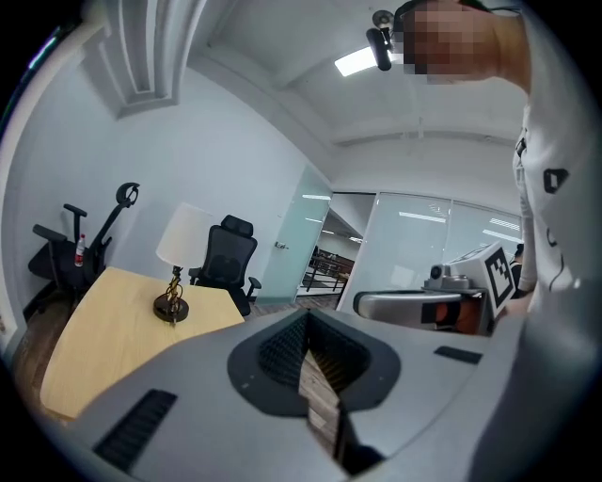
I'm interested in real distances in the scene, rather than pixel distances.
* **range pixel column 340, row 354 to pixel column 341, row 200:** 10.3ft
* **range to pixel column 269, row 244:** 6.6ft
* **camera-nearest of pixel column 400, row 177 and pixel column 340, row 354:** Pixel column 340, row 354
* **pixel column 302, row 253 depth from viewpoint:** 8.2ft
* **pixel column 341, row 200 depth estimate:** 9.7ft
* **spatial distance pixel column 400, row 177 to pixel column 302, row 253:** 6.7ft
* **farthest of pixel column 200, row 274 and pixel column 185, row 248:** Pixel column 200, row 274
